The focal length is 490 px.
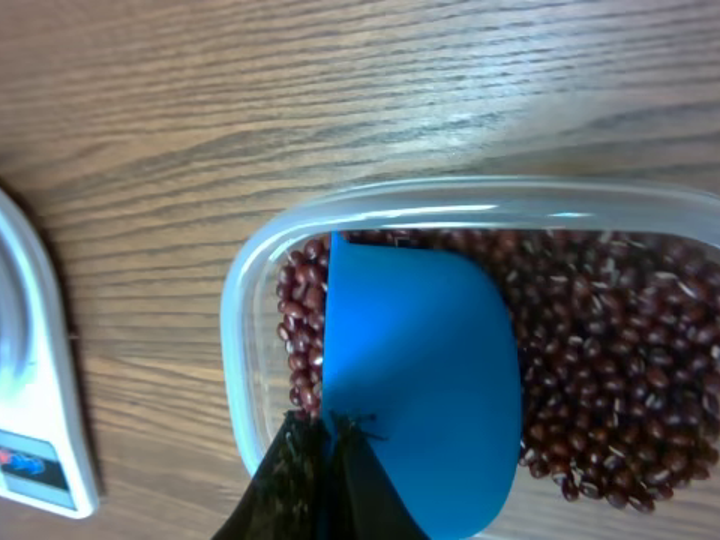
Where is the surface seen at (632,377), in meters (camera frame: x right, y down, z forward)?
(0.085, 0.033, 0.156)

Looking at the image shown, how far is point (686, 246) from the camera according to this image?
0.455ft

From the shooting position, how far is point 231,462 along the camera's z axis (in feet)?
0.875

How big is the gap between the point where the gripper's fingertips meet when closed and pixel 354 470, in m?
0.025

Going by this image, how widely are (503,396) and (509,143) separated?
106 millimetres

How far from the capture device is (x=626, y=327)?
0.500 feet

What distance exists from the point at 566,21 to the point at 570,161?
4.8cm

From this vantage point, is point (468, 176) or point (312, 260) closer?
point (312, 260)

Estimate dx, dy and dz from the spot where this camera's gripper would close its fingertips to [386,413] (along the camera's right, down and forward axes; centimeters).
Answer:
(1.1, -0.3, 1.2)

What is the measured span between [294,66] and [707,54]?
0.483ft

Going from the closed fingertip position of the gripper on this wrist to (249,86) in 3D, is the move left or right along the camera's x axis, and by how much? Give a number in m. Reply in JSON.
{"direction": "left", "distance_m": 0.043}

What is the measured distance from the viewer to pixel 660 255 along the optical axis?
5.57 inches

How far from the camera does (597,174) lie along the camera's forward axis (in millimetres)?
180

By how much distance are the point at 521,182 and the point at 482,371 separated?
0.306 ft

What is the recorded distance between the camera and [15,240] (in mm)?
247

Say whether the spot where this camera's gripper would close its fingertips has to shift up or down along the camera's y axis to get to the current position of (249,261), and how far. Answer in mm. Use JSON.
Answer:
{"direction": "up", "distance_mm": 37}

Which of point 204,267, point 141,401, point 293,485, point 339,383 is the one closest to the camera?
point 293,485

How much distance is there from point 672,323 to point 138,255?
23.5cm

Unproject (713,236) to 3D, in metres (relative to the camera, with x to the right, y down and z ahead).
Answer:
(0.080, -0.008, 0.114)

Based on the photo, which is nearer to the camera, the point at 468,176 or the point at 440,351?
the point at 440,351

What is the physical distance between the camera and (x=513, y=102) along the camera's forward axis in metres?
0.183

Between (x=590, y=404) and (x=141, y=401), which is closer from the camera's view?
(x=590, y=404)

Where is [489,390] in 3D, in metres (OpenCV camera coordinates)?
(0.031, 0.029, 0.118)

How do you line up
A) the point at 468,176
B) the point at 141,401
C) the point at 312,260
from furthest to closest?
1. the point at 141,401
2. the point at 468,176
3. the point at 312,260

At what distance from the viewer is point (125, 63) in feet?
0.744

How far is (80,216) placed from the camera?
25.7 centimetres

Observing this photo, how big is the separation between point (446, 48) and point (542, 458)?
15.3 cm
